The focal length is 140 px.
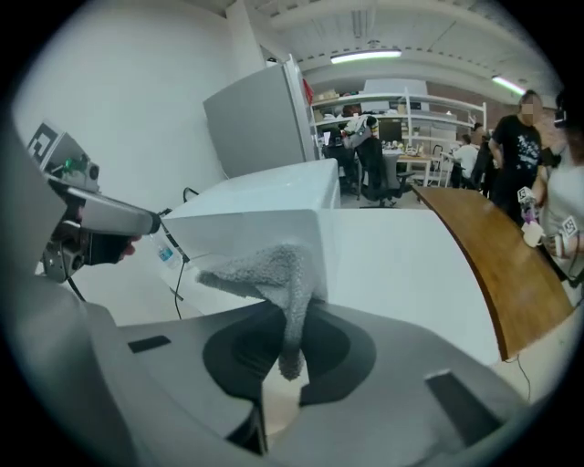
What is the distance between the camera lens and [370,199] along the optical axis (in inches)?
57.85

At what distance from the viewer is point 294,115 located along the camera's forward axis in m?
0.528

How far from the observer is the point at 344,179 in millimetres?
2171

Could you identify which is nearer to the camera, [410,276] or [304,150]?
[410,276]

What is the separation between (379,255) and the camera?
35.3 centimetres

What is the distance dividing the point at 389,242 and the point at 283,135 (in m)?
0.651

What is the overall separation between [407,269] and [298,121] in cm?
71.4

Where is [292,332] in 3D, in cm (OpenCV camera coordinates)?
(0.0, 7.2, 8.6)

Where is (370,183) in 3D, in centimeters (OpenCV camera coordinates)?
(87.0, -53.5, 135.8)

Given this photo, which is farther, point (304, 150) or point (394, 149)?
point (394, 149)

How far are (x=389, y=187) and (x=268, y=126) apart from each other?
136.5 centimetres

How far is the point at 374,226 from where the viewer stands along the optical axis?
0.457 metres

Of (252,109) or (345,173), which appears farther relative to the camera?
(345,173)

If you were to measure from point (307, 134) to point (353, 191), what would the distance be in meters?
2.073

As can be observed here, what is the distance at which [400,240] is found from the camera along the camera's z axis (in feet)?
1.220

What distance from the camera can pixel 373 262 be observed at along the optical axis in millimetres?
344

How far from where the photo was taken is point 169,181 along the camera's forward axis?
1.814 feet
